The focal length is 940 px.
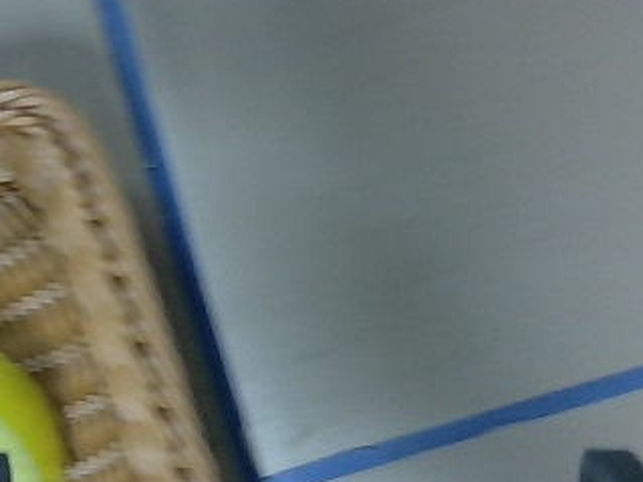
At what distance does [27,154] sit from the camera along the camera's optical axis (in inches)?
11.82

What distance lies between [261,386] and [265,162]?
0.294 ft

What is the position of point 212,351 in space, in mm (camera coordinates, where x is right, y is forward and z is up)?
(-43, 371, -44)

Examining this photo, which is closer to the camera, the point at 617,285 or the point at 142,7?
the point at 142,7

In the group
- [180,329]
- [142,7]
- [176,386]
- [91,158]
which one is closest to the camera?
[91,158]

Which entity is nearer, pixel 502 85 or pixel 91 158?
pixel 91 158

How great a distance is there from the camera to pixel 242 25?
347 millimetres

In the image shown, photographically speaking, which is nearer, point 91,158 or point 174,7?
point 91,158

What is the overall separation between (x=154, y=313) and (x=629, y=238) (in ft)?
0.627

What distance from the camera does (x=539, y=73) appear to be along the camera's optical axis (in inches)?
14.31

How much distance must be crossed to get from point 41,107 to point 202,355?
129mm

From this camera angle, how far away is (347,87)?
356mm

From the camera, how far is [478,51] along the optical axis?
0.359 metres

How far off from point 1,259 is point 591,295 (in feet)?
0.750

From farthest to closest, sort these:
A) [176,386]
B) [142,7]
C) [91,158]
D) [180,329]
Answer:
[180,329] → [142,7] → [176,386] → [91,158]

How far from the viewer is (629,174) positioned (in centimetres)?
37.5

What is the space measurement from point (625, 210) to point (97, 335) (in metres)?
0.207

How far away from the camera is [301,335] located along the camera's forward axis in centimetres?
37.3

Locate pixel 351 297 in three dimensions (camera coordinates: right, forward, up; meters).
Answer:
(0.011, 0.373, -0.022)

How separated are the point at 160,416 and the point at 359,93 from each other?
14.0 centimetres

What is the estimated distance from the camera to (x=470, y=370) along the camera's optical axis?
384mm

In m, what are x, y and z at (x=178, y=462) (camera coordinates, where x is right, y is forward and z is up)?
(-0.048, 0.313, -0.075)

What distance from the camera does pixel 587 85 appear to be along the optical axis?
366 millimetres
